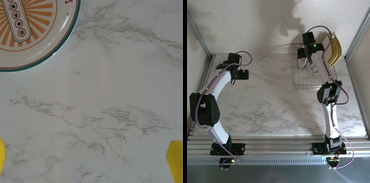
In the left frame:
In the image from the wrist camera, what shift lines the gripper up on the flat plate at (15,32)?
In the plane normal to the approach direction, the tool must move to align with the flat plate at (15,32) by 10.8 cm to the left and 4.0 cm up.
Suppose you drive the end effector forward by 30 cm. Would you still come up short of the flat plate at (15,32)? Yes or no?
no
